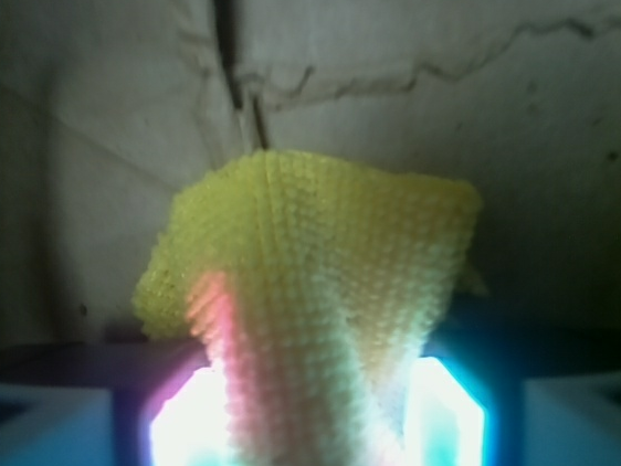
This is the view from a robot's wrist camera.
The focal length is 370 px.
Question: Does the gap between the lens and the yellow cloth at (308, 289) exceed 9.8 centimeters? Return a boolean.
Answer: false

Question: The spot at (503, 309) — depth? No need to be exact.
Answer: 6 centimeters

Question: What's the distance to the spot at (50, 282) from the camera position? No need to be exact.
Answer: 7 centimeters

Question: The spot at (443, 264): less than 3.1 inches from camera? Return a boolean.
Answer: true

